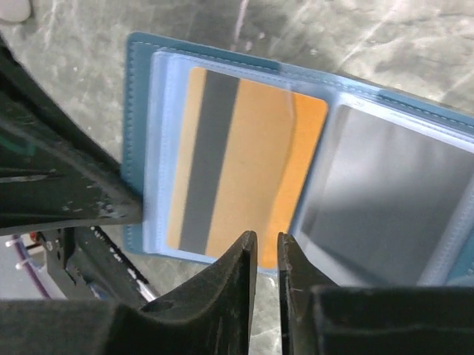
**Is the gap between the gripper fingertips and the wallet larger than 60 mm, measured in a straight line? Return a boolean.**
False

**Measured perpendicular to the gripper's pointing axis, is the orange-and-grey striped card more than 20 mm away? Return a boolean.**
True

